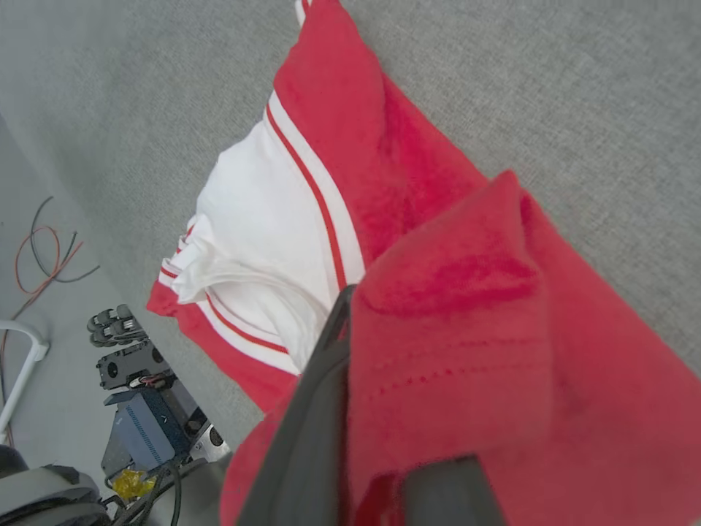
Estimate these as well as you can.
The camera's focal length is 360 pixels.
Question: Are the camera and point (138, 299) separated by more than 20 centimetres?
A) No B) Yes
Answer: B

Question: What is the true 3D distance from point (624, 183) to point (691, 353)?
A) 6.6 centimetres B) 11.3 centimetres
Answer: A

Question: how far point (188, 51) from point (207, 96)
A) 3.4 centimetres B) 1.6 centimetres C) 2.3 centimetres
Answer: A

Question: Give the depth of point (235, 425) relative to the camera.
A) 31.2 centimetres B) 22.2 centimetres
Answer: B

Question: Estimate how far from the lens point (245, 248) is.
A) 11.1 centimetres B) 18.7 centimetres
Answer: B

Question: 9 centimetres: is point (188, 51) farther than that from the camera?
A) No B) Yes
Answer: B

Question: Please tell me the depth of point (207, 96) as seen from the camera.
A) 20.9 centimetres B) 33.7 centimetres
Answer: A

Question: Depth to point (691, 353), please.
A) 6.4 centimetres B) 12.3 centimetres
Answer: B

